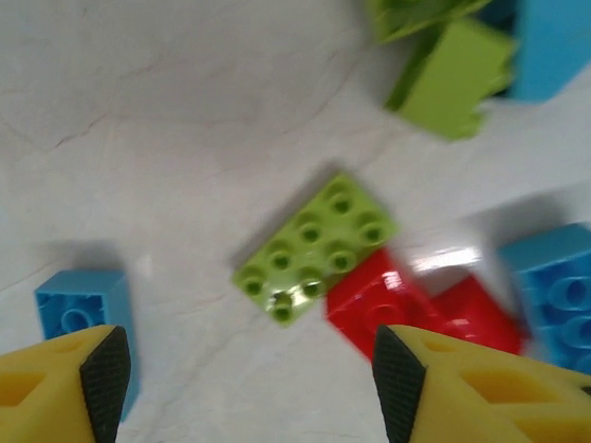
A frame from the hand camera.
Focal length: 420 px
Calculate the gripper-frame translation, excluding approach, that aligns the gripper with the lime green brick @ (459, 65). Right by 6.0 cm, up by 5.3 cm
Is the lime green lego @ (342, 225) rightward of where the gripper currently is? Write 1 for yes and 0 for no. 1
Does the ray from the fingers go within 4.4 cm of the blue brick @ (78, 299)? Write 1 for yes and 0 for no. 0
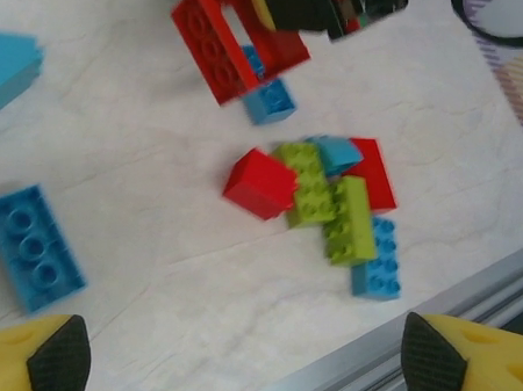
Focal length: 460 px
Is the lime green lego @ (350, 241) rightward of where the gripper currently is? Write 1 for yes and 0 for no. 1
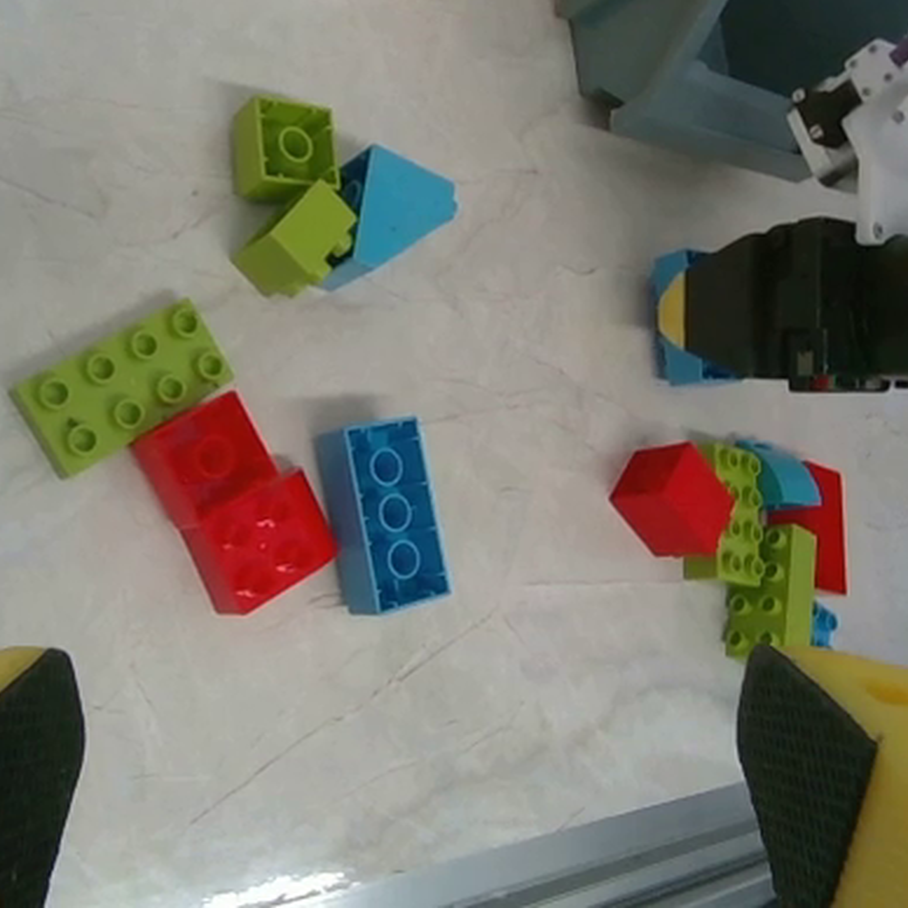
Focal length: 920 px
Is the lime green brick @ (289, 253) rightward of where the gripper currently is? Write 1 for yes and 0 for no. 0
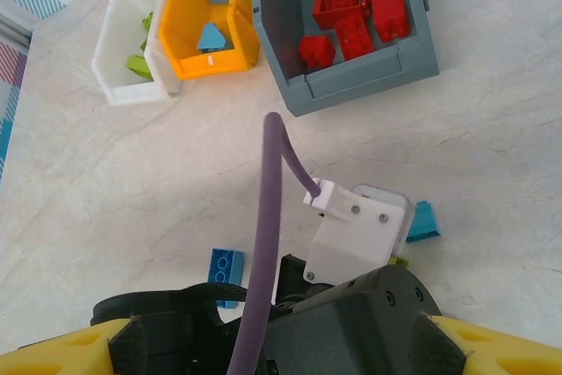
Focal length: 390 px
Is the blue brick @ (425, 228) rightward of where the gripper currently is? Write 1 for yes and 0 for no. 1
